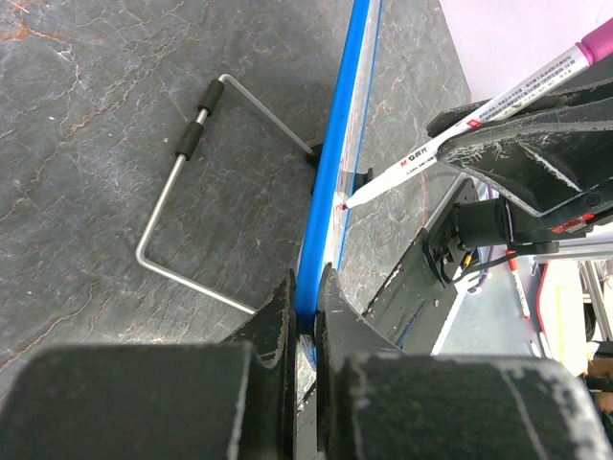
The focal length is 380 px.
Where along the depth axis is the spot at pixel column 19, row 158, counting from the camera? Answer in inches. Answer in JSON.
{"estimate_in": 7.4}
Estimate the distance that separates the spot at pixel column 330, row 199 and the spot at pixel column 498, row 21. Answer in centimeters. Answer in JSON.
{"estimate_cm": 67.8}
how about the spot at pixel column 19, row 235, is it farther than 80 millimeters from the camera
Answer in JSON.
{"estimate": true}
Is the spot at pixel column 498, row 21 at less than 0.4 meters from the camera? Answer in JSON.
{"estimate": false}
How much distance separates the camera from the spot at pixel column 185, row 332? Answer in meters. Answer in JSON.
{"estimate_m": 0.236}
